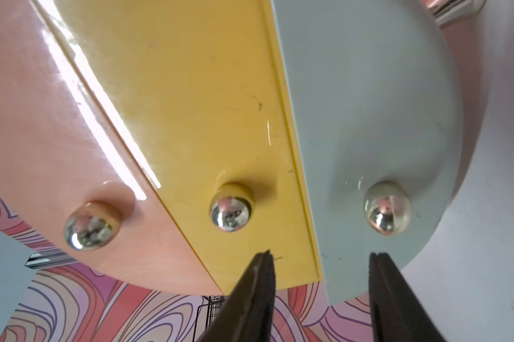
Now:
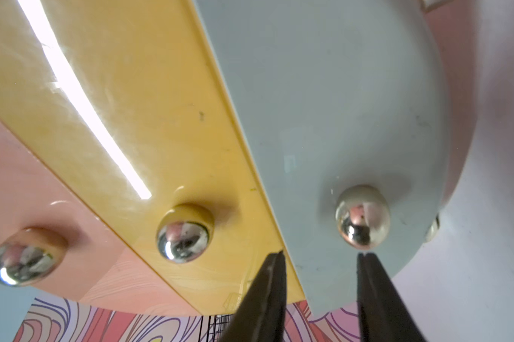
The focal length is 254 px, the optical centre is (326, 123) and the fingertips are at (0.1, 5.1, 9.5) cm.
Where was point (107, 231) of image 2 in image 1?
[159, 206]
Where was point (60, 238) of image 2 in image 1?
[117, 211]
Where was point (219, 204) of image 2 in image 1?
[260, 183]
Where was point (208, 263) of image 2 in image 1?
[244, 236]
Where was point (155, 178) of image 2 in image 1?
[211, 159]
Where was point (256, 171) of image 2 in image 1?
[298, 156]
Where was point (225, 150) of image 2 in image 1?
[273, 136]
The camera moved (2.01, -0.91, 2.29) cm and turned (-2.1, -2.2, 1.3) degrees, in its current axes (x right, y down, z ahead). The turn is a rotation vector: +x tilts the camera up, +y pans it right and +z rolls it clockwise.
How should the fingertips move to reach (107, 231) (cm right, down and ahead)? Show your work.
Match in image 1: (159, 206)
Lens distortion: small
Corrected for the turn = (159, 206) rotated by (2.1, 2.2, -1.3) degrees = (176, 198)
Parallax in x = 176 - 107 = 69 px
Pixels from centre = 176 - 326 = -150 px
Depth = (focal length · move right - pixels from centre · move ahead) / parallax = (254 · 2.01 - (-150) · 2.29) / 69 = (510.54 - (-343.5)) / 69 = 854.04 / 69 = 12.4 cm
Right of the camera ≈ -10.6 cm
Down from the camera ≈ 4.9 cm
From the fingertips = (right, down, depth) - fingertips = (-10.6, 4.9, 12.4) - (0.1, 5.1, 9.5) = (-10.7, -0.2, 2.9) cm
Is that point where the fingertips would close? no
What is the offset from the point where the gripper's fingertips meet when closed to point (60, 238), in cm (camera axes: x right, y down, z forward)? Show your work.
Match in image 1: (117, 211)
Lens distortion: small
Corrected for the turn = (117, 211) rotated by (2.1, 2.2, -1.3) degrees = (137, 203)
Parallax in x = 137 - 60 = 77 px
Pixels from centre = 137 - 326 = -189 px
Depth = (focal length · move right - pixels from centre · move ahead) / parallax = (254 · 2.01 - (-189) · 2.29) / 77 = (510.54 - (-432.81)) / 77 = 943.35 / 77 = 12.3 cm
Right of the camera ≈ -12.9 cm
Down from the camera ≈ 5.2 cm
From the fingertips = (right, down, depth) - fingertips = (-12.9, 5.2, 12.3) - (0.1, 5.1, 9.5) = (-13.0, 0.1, 2.8) cm
Is that point where the fingertips would close? no
